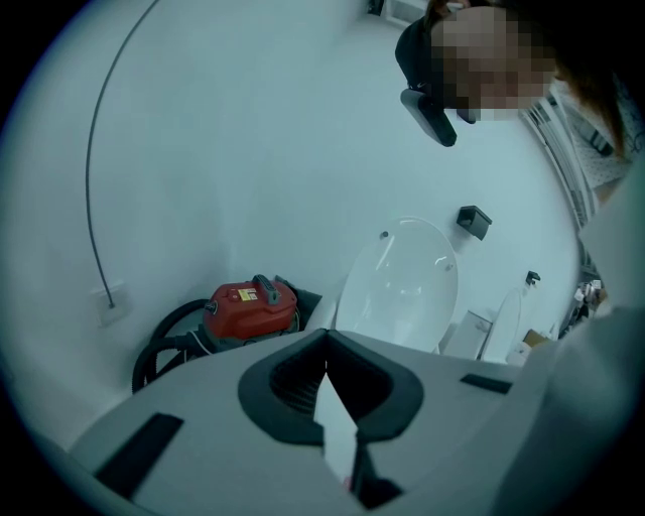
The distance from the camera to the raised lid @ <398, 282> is 39.3 centimetres.
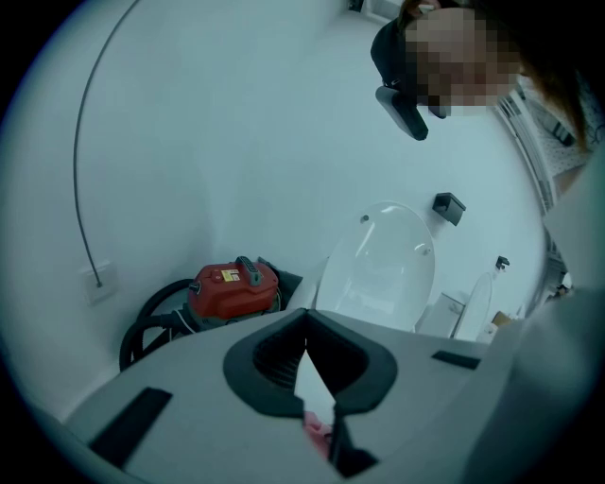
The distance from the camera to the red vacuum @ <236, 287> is 38.9 centimetres.
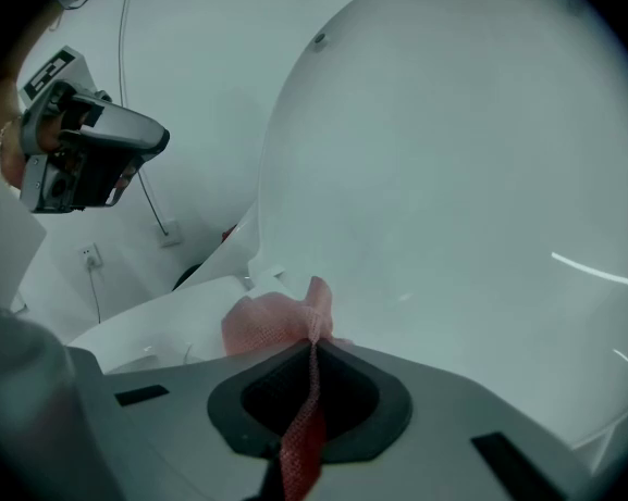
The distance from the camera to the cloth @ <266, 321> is 11.7 centimetres.
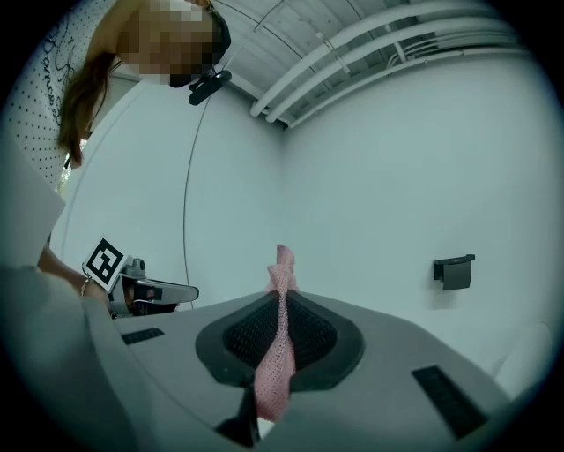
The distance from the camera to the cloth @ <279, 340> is 9.0 centimetres.
